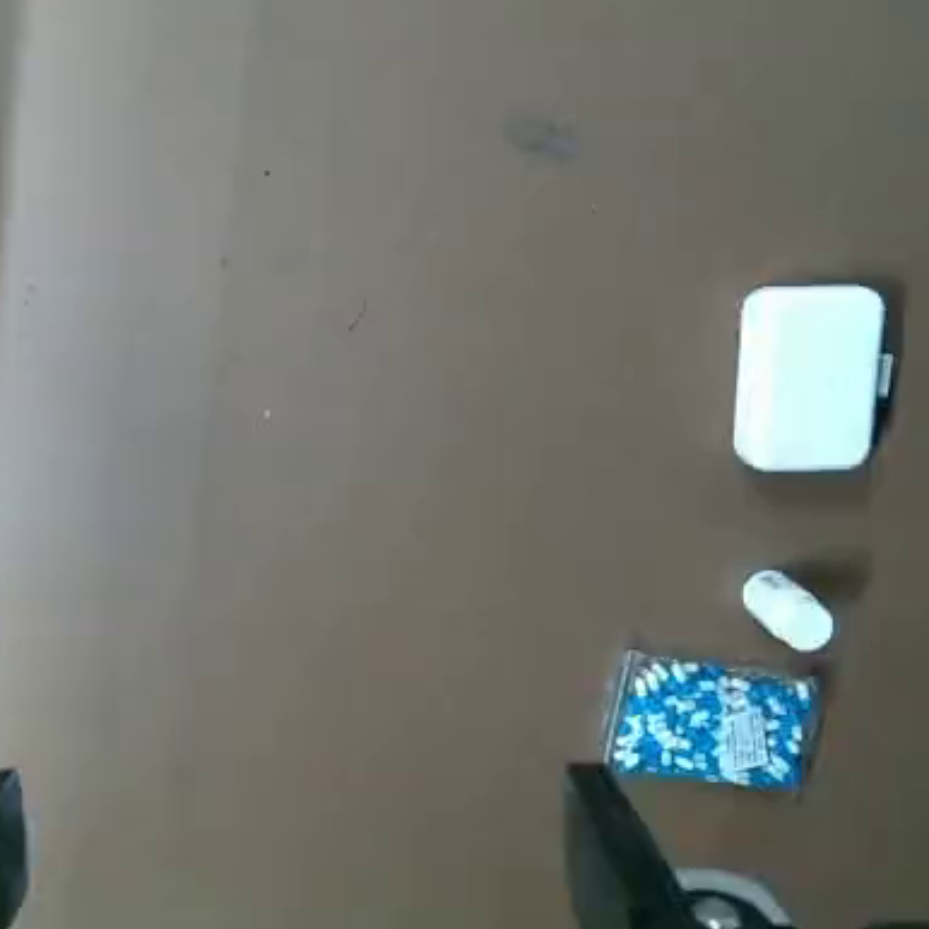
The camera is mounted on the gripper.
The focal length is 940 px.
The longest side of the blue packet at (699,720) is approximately 13.9 cm.
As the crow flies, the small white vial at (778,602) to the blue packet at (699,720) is 10.0 cm.
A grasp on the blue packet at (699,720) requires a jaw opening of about 7.9 cm.
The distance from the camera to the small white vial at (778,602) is 56.7 cm.
